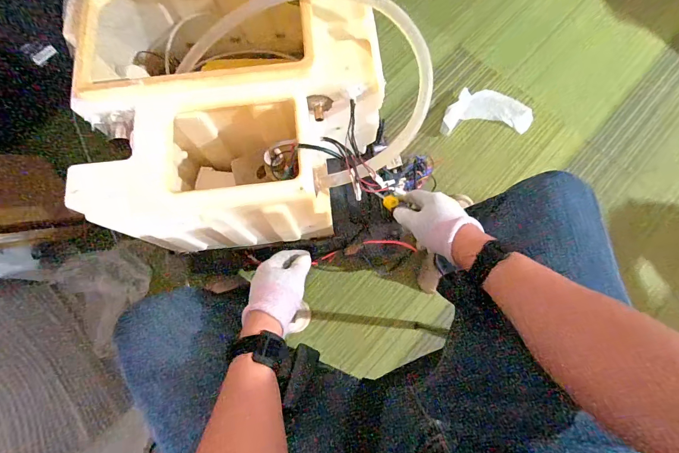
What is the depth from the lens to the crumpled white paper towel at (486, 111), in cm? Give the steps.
Edge pixels: (442, 117), (533, 116)
True size across the view: about 27.3 cm
Apparent size = sqrt((533 - 442)^2 + (117 - 116)^2) = 91 px
Focal length: about 340 px
Depth = focal length * true size / apparent size = 340 * 27.3 / 91 = 102.0 cm
